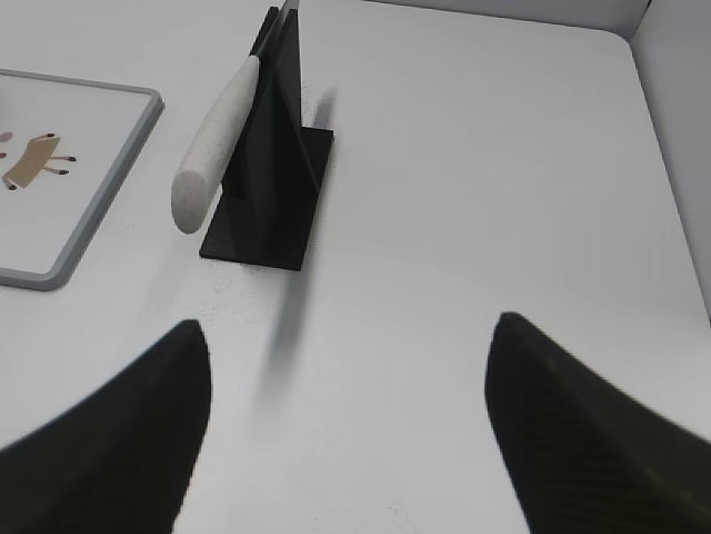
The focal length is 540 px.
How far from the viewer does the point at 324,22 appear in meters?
0.609

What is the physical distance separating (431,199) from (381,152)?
68 mm

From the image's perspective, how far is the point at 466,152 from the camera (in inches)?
19.65

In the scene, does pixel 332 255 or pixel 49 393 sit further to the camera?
pixel 332 255

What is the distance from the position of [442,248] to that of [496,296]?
0.184 feet

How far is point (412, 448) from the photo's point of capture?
0.339 meters

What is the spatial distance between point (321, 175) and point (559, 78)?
0.285m

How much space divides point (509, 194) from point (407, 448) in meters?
0.239

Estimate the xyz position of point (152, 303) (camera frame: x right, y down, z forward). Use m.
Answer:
(-0.145, 0.040, 0.389)

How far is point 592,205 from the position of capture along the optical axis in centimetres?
47.0

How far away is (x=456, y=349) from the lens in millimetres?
381

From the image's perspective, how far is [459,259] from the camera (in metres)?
0.427

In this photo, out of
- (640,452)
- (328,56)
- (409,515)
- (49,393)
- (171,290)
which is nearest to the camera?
(640,452)

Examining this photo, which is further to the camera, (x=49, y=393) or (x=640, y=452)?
(x=49, y=393)

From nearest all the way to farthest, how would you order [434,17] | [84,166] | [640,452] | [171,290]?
[640,452] < [171,290] < [84,166] < [434,17]

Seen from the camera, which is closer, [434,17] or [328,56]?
[328,56]

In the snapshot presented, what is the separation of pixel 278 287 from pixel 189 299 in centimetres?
6.3

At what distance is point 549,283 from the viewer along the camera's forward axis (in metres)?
0.420

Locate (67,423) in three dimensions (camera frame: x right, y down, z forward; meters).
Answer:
(-0.041, 0.025, 0.078)

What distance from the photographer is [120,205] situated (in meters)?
0.440

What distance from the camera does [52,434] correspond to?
0.075m

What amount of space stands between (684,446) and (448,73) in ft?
1.765

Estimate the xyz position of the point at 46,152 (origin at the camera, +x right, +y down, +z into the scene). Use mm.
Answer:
(-261, -78, 460)
